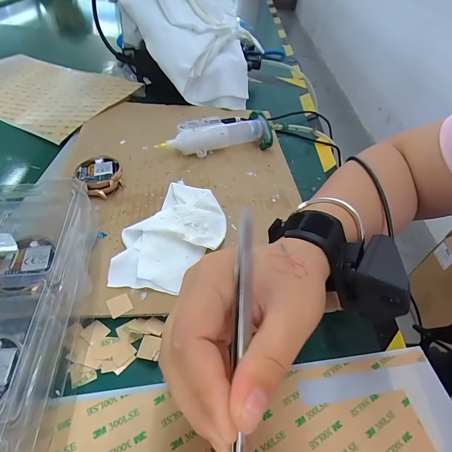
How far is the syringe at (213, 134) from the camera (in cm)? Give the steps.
Edge pixels: (155, 146), (272, 131)
True size ≈ 14.2 cm
Apparent size = √((272 − 155)² + (146 − 131)²) = 118 px
Focal length ≈ 300 px
Depth = focal length × true size ÷ apparent size = 300 × 14.2 ÷ 118 = 36.1 cm
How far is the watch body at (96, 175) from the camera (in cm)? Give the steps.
Edge pixels: (73, 175), (121, 175)
True size ≈ 4.8 cm
Apparent size = 121 − 73 = 48 px
Depth = focal length × true size ÷ apparent size = 300 × 4.8 ÷ 48 = 30.0 cm
